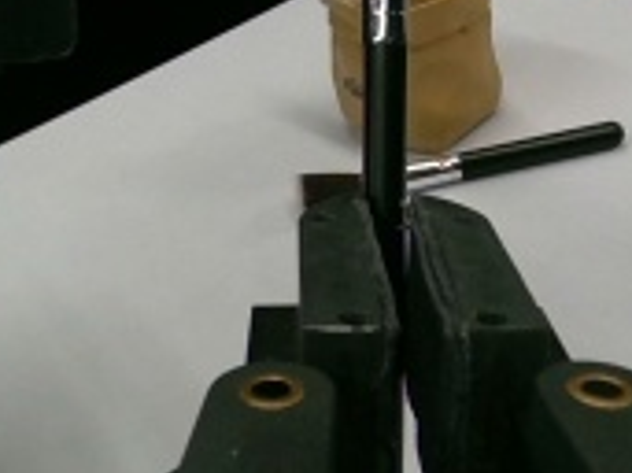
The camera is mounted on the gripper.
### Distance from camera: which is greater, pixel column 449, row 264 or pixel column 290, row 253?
Pixel column 290, row 253

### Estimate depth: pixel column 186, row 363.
317 millimetres

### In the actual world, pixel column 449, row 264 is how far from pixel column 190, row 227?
319 millimetres

